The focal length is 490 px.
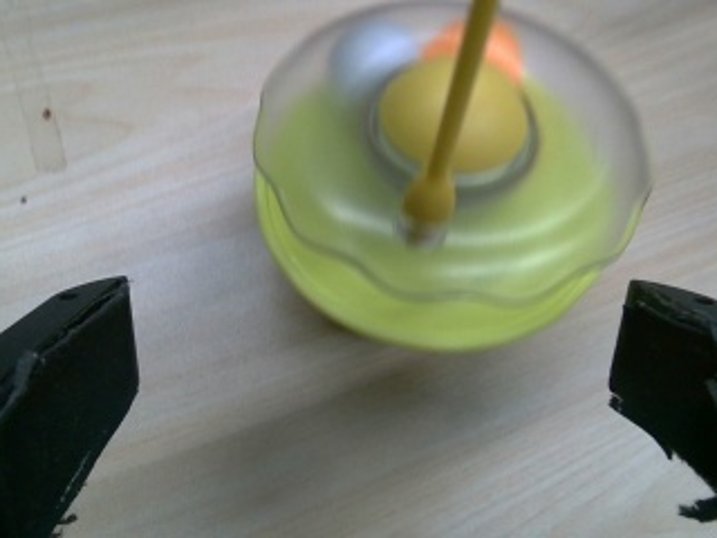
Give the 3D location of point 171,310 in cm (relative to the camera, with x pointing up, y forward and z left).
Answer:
(-1.2, 14.1, 5.6)

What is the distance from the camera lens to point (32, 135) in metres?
0.154

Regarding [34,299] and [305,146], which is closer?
[305,146]

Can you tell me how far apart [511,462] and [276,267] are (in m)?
0.089

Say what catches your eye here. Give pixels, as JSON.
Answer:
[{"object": "toy", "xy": [485, 119]}]

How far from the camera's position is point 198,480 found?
0.128 m

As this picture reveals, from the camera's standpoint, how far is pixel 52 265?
14.1 centimetres

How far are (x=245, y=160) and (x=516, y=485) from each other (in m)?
0.129

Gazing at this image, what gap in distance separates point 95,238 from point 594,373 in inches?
6.25

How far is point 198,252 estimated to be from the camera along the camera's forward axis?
0.487ft

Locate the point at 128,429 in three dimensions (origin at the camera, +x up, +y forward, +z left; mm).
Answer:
(-44, 129, 63)

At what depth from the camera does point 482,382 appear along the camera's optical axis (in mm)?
146

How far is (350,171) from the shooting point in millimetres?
98

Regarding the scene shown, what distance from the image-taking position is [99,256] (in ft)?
0.472

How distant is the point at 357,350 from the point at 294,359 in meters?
0.019

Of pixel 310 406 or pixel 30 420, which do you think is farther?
pixel 310 406

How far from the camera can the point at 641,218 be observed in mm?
172
